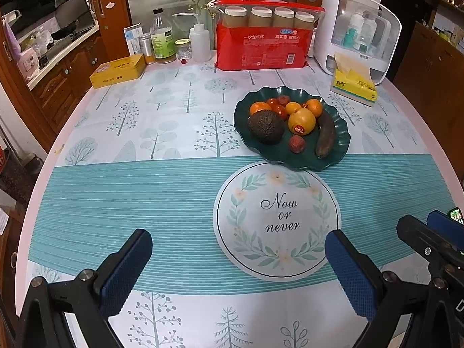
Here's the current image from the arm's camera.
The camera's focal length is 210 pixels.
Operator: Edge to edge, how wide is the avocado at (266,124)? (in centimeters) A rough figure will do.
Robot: Looks like 7 cm.
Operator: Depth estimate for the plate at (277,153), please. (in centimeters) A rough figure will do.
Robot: Depth: 37 cm.
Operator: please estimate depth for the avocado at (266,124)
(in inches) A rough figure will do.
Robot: 13 in.
